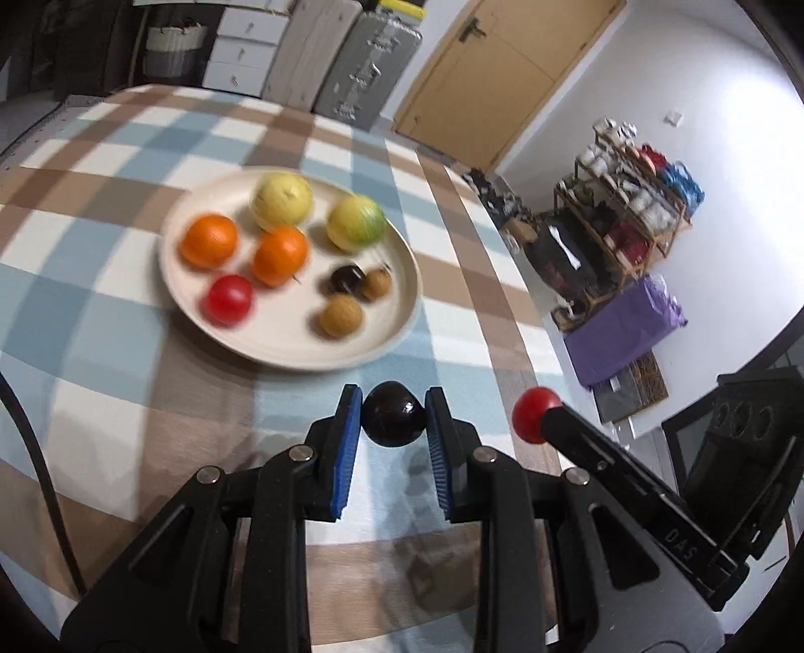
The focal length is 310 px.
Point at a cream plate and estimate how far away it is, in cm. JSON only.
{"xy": [397, 331], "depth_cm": 20.9}
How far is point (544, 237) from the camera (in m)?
0.88
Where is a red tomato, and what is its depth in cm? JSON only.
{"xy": [228, 300], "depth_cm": 15.4}
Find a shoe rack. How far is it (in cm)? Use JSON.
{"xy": [622, 202], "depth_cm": 105.8}
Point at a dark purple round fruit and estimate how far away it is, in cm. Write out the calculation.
Location: (393, 421)
Edges: (369, 438), (414, 395)
Span in the image = sqrt((414 - 369)**2 + (438 - 395)**2) = 62 px
Actual span ~ 2.5 cm
Distance = focal length * actual span / span in the image = 310 * 2.5 / 62 = 12.5 cm
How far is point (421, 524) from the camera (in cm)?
15.7
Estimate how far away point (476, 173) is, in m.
1.90
